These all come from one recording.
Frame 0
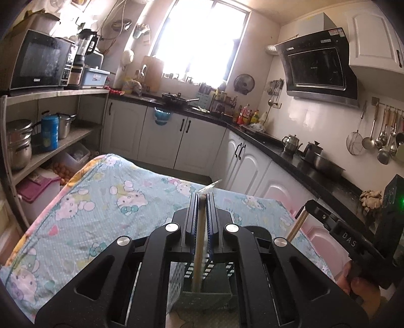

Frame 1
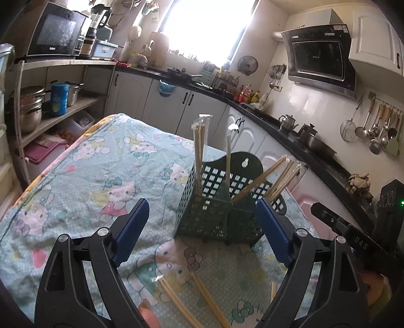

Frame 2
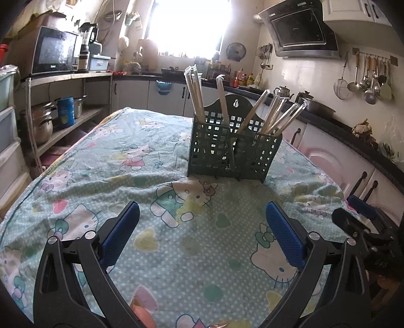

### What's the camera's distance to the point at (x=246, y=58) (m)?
1.88

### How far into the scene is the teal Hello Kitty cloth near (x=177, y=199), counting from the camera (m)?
0.24

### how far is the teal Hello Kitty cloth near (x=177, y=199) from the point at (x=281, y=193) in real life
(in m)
0.21

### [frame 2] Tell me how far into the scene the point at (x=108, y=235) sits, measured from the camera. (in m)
0.07

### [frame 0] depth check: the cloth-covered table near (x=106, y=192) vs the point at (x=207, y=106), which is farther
point at (x=207, y=106)

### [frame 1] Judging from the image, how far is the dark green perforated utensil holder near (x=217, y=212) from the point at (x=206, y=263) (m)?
0.10

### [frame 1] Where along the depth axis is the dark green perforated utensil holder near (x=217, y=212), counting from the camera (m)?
0.23

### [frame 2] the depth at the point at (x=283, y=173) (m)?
0.38

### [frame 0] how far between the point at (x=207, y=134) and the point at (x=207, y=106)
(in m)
0.59

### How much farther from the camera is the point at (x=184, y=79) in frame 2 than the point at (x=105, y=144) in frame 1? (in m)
1.14

